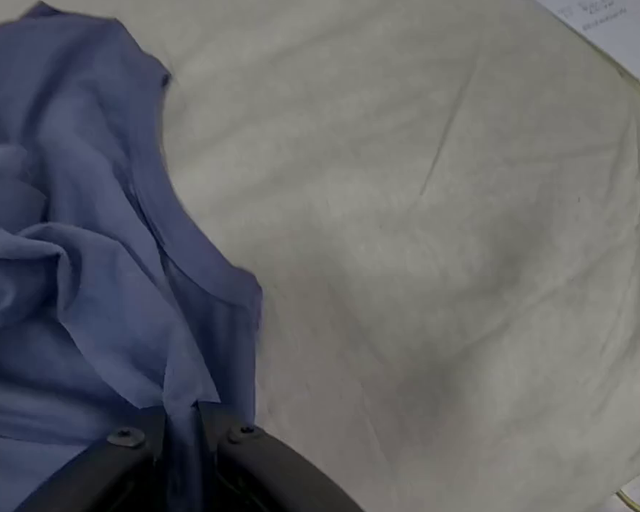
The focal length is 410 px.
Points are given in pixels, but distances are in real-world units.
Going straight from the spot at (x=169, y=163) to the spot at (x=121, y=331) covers 9.9 cm.
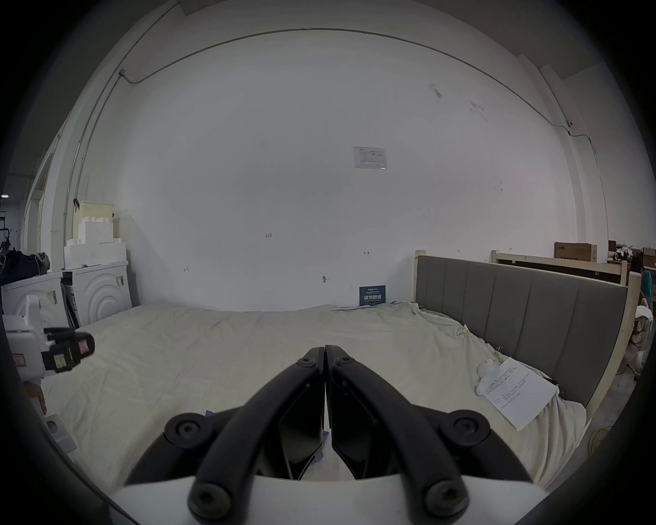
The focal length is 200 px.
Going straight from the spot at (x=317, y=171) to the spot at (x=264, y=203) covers 39.4 cm.
